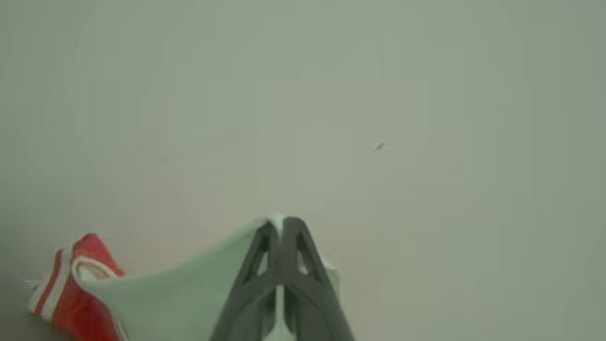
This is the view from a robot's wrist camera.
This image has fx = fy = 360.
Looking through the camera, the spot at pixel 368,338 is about 412 millimeters away.
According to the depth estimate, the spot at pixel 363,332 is 408 millimeters from the camera.
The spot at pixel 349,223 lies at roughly 376 millimeters from the camera.
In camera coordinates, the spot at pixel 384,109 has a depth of 360 millimeters.
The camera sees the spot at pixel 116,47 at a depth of 290 millimeters.
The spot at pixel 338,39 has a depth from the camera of 336 millimeters.
